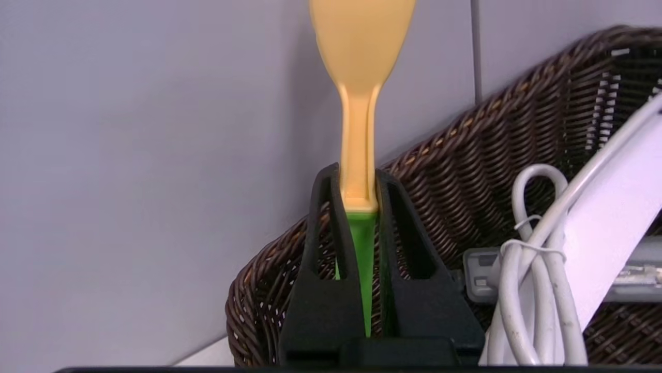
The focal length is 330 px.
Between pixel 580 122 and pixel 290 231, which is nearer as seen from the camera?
pixel 290 231

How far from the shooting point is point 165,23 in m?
0.12

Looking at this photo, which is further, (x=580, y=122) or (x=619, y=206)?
(x=580, y=122)

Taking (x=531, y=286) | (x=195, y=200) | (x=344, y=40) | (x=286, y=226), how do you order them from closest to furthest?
(x=344, y=40)
(x=531, y=286)
(x=195, y=200)
(x=286, y=226)

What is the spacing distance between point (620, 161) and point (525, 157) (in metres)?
0.06

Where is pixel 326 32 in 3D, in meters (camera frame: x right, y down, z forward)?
(-0.001, -0.055, 0.117)

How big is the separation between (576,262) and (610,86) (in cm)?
12.7

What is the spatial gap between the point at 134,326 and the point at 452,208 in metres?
0.24

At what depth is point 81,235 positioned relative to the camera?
17.2 centimetres

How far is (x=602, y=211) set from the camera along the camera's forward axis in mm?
163

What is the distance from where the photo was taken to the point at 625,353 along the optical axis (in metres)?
0.18

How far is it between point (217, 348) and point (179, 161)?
195mm

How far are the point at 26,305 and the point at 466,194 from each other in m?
0.28

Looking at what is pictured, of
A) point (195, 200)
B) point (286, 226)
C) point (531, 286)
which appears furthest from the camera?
point (286, 226)

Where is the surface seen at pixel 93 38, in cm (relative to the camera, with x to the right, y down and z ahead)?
(-8.5, -5.4, 11.8)

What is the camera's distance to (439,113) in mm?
203

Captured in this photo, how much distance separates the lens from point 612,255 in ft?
0.52

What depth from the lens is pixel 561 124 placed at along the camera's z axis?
0.23 m

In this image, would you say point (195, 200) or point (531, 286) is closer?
point (531, 286)

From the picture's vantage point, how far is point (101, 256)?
0.606 ft

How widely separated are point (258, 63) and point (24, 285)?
0.17 meters

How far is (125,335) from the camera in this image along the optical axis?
0.24 metres

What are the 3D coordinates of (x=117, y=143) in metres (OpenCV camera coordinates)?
(-0.094, -0.020, 0.146)
